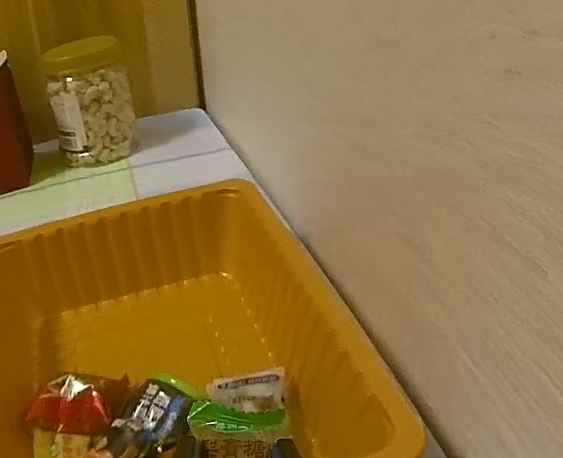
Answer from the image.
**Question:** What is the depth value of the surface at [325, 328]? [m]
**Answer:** That's 0.283 meters.

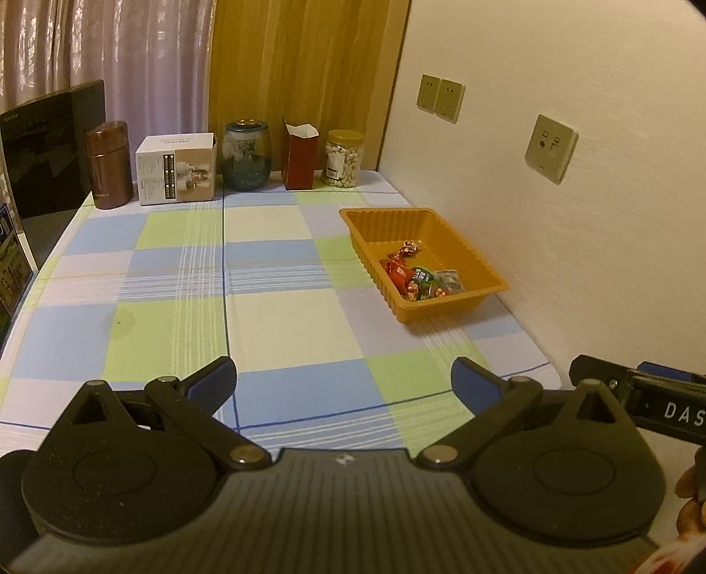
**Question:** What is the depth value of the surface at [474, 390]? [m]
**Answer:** That's 0.115 meters.

